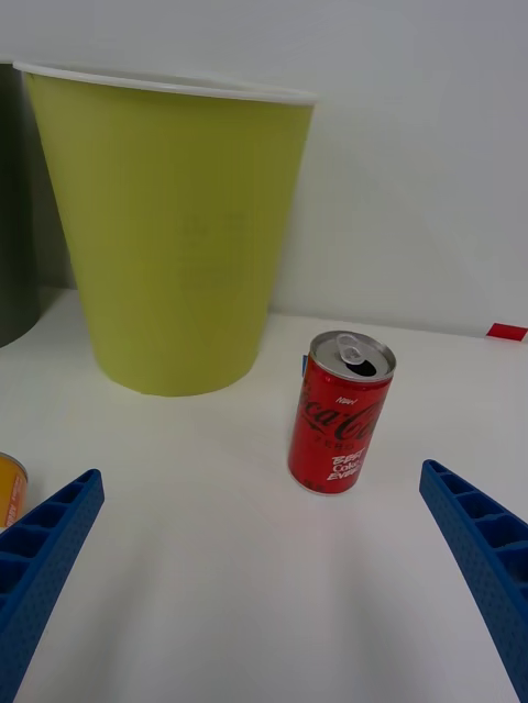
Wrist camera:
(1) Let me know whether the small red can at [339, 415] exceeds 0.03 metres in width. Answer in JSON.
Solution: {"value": true}
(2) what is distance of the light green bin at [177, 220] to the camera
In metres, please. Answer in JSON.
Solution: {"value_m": 0.273}
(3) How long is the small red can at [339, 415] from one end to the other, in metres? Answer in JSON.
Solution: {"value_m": 0.112}
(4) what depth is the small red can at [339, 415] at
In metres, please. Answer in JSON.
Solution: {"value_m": 0.255}
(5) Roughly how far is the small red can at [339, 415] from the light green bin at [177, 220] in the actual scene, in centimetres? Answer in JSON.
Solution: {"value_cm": 15.8}
